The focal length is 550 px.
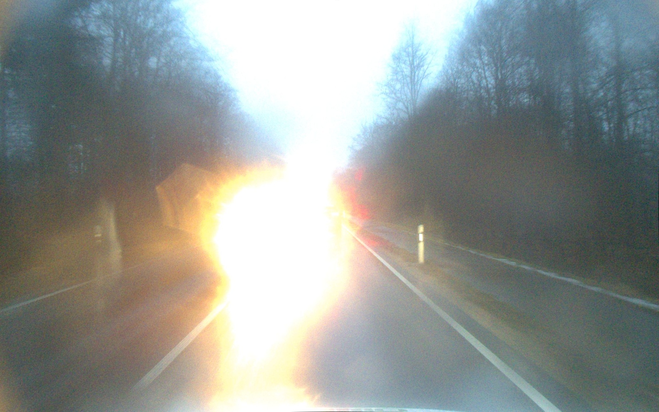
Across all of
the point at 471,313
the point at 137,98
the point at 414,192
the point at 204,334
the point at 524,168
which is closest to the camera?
the point at 204,334

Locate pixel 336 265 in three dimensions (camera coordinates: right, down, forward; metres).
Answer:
(0.08, 2.70, 25.02)

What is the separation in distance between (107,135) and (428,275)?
98.5 ft

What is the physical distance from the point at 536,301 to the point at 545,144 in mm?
15973

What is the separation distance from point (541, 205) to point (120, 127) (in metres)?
23.2

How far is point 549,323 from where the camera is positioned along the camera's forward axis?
24.5ft

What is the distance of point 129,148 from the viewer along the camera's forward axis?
32277 millimetres

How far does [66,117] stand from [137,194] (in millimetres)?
13308

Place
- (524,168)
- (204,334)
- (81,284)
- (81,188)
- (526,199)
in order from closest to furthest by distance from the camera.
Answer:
(204,334)
(81,284)
(81,188)
(526,199)
(524,168)

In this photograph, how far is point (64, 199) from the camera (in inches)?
1243

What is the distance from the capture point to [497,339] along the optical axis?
268 inches

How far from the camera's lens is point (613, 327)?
743 cm

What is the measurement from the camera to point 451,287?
35.0 feet

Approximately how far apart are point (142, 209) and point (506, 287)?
3217 cm

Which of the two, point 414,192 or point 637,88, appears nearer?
point 637,88

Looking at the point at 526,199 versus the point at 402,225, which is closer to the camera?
the point at 402,225

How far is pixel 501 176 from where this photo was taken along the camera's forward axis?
2963 cm

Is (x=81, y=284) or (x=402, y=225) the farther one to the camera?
(x=402, y=225)

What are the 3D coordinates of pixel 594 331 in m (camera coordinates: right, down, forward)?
(3.36, 1.59, 7.19)

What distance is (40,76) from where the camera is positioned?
105 ft

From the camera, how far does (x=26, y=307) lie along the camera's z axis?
29.9 feet

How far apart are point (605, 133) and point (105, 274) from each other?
17185mm

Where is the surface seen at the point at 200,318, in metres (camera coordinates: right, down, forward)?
(-1.72, 1.42, 7.12)
